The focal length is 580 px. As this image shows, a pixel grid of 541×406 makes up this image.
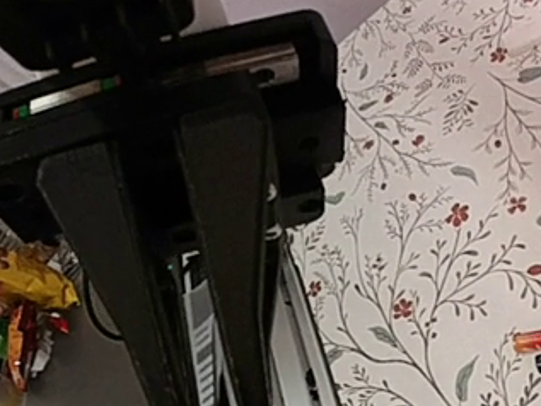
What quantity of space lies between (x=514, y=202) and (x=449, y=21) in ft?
0.830

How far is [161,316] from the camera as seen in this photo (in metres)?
0.120

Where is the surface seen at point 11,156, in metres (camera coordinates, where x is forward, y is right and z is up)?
(0.131, -0.062, 0.013)

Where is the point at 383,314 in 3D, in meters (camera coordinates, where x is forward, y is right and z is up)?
(0.387, 0.077, -0.075)

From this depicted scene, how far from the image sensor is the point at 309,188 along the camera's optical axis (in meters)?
0.176

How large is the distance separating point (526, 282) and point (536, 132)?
12.0cm

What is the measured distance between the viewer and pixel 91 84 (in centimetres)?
14.1

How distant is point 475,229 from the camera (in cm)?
37.4

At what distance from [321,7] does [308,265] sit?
0.367 m

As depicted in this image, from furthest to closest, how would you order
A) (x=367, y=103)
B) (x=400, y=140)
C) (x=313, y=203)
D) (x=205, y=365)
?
(x=367, y=103), (x=400, y=140), (x=313, y=203), (x=205, y=365)

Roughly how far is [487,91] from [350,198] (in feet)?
0.478

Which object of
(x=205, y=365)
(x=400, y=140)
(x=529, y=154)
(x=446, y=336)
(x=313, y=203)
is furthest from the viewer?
(x=400, y=140)

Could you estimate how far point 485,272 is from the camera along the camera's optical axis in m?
0.349

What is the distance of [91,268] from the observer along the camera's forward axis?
0.402ft

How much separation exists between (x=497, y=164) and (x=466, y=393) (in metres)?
0.168

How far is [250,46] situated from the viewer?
0.481 ft

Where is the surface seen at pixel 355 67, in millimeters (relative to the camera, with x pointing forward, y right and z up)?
(619, 92, 147)

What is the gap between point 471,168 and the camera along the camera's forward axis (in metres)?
0.410

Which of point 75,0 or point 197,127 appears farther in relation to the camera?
point 197,127

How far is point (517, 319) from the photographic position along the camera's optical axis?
0.311 meters

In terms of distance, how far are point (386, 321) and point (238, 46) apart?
0.279 m

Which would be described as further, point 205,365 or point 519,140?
point 519,140

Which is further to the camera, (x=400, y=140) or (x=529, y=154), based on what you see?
(x=400, y=140)
